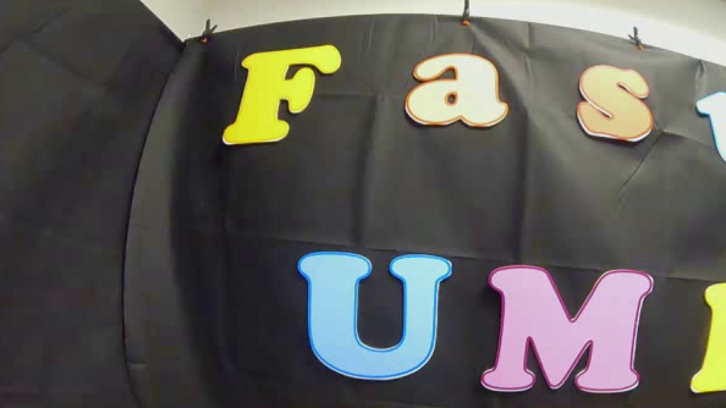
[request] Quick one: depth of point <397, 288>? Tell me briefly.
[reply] Roughly 0.795 meters from the viewpoint.
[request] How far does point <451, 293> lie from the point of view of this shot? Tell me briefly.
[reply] Roughly 0.770 meters.
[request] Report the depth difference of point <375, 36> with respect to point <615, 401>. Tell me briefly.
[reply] Something like 0.362 meters.
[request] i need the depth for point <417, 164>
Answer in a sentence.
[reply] It's roughly 0.841 meters from the lens.
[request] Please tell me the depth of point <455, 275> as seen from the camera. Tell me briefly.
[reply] 0.776 meters from the camera.
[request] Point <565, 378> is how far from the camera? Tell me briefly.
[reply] Estimated at 0.653 meters.
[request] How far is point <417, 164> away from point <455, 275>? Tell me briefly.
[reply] 0.284 meters
